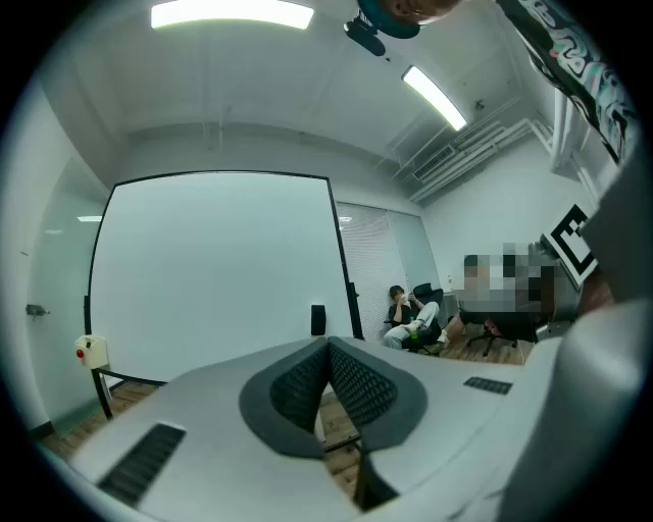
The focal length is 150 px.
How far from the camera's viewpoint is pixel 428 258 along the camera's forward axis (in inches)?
110.68

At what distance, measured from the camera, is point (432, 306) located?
55.11 inches

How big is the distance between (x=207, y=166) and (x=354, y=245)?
221.1cm

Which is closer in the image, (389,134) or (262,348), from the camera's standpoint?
(262,348)

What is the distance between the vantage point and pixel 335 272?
63.6 cm

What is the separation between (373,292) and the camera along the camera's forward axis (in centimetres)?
200.5

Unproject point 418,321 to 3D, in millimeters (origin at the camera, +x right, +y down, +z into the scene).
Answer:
(880, 583, 1288)

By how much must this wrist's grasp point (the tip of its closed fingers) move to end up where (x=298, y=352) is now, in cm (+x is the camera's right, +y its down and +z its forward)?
(-2.5, 0.1, -2.8)

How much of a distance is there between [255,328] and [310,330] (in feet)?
0.636

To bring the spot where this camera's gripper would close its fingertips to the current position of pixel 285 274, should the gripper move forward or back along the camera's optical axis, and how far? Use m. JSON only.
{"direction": "forward", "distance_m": 0.451}

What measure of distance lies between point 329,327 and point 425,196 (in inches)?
143.24

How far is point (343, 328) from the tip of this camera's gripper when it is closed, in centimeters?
52.6

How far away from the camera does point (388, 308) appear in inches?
80.36

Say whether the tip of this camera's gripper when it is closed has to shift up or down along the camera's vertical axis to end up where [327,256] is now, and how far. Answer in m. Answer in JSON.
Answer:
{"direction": "up", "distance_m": 0.072}

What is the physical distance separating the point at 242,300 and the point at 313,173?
219.5 centimetres

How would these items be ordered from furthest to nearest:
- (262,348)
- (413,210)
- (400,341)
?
(413,210) > (400,341) > (262,348)

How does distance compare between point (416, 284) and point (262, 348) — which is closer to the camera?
point (262, 348)

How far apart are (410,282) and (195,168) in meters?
3.557

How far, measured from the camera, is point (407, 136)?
2021 mm

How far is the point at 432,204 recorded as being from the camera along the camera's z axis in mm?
2978

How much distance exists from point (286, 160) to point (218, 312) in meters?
2.253

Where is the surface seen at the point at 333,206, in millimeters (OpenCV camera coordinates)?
(31, -268, 729)

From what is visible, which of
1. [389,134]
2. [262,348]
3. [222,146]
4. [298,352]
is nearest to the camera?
[298,352]

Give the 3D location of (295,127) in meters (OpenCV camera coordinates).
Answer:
(-0.467, -1.986, 1.846)

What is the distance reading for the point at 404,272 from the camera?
7.816 feet

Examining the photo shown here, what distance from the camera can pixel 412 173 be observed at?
2719 millimetres
